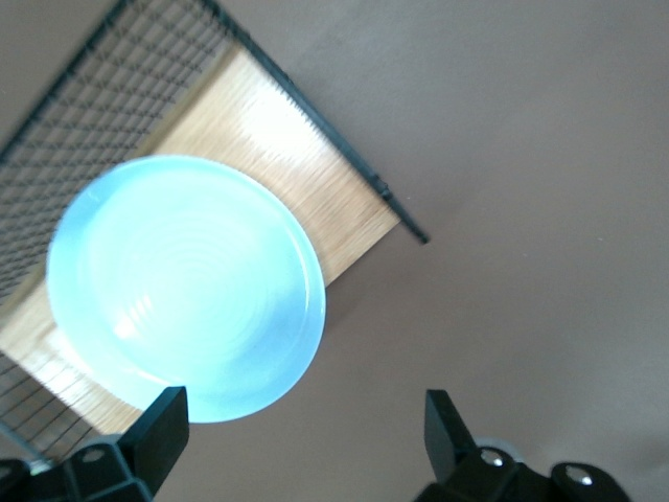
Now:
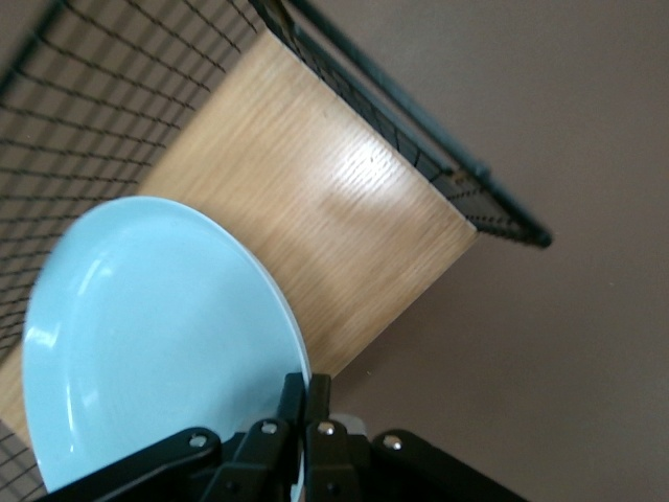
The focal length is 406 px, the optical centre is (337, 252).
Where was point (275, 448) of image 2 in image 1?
on the gripper
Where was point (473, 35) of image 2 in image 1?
[420, 26]
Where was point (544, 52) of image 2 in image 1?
[480, 45]
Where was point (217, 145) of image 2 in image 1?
[196, 134]
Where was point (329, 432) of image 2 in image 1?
on the gripper
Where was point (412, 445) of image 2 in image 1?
on the gripper
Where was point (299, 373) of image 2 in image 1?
on the gripper
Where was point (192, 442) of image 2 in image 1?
on the gripper
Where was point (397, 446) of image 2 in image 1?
on the gripper
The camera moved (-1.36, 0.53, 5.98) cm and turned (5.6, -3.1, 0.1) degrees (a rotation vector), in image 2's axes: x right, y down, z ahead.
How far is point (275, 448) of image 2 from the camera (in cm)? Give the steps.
In image 1: it moves with the camera, so can't triangulate
Depth by eye ≈ 10.9 cm
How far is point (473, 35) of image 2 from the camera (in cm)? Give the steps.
In image 1: (420, 26)
Lens distortion: small
Without the rotation = (420, 26) rotated by (-5.6, 3.1, -0.1) degrees = (438, 73)
Shift in y = 73 − 35 = 38 px
Pixels from centre = 73 − 252 = -179 px
Depth = (focal length × move down − pixels from centre × move ahead) ÷ shift = (406 × 0.53 − (-179) × 5.98) ÷ 38 = (215.18 − (-1070.42)) ÷ 38 = 1285.6 ÷ 38 = 33.8 cm
